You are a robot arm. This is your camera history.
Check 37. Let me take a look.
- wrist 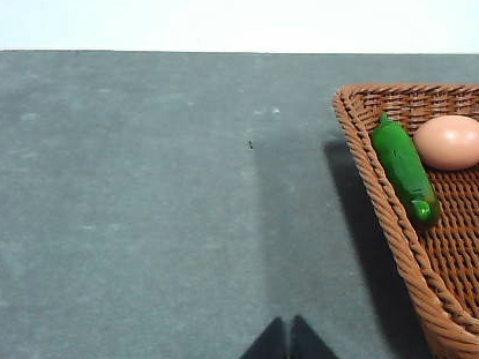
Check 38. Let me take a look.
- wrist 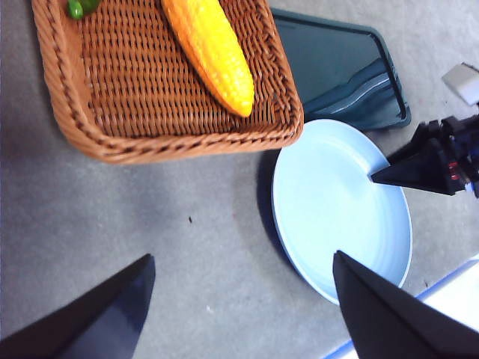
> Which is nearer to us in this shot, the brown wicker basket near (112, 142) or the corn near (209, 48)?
The brown wicker basket is closer to the camera.
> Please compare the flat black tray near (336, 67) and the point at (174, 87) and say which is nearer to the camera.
The point at (174, 87) is the nearer one.
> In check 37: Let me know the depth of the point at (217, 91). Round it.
Looks like 0.60 m.
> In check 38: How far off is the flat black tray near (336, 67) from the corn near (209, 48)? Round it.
They're about 0.23 m apart.
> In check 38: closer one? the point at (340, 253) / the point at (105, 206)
Pretty sure it's the point at (340, 253).
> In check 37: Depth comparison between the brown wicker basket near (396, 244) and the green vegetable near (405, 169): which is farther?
Farther: the green vegetable
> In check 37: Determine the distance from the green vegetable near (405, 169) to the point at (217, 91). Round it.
The distance is about 0.30 m.
